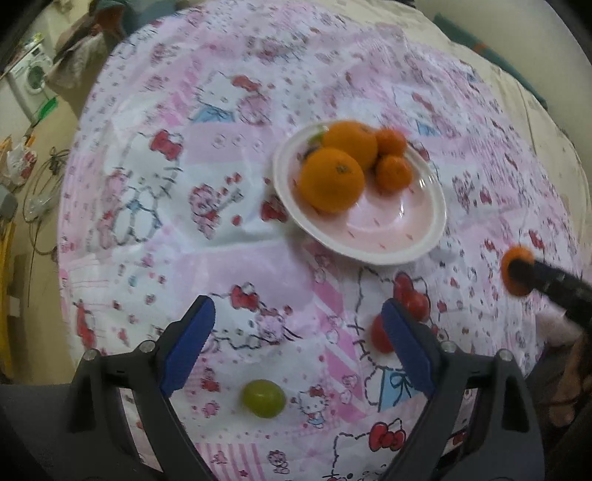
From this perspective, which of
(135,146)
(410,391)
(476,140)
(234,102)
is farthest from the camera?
(476,140)

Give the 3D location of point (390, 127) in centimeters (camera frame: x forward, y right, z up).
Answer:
(29.7, 14.1, 16.6)

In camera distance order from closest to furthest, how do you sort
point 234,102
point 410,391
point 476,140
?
point 410,391 → point 234,102 → point 476,140

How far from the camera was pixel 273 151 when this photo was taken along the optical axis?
24.0cm

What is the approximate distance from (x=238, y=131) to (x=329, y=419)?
0.980 ft

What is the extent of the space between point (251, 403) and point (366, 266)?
0.515 feet

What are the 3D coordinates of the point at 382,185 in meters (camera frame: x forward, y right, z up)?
(0.240, 0.095, 0.059)

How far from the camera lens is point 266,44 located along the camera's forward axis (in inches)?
11.78

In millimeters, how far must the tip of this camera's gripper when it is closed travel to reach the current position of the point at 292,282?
62

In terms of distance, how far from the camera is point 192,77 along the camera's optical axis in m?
0.254

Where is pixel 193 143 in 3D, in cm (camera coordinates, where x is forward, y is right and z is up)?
(21.4, -11.2, 10.1)

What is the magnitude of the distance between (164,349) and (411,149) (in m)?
0.321

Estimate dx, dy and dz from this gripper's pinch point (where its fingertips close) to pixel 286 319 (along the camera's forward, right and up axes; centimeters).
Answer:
(4.7, -0.9, -3.2)

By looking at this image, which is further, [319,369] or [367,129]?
[367,129]

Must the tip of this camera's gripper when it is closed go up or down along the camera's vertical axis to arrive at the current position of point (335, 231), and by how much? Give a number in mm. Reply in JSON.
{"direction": "up", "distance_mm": 41}

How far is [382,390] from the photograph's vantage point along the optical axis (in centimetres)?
15.9

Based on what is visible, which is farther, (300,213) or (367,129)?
(367,129)

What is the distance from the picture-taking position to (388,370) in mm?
170

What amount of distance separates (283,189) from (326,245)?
67 millimetres

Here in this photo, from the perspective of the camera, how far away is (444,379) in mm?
49

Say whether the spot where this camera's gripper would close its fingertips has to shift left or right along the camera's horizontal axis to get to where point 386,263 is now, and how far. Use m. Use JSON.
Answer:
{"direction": "right", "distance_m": 0.074}

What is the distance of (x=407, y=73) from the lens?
35.2 cm

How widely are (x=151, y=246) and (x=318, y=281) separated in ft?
0.498

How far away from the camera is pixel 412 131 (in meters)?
0.296

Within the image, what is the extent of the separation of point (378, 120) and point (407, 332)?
0.317 metres

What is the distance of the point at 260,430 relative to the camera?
0.130m

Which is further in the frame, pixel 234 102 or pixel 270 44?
pixel 270 44
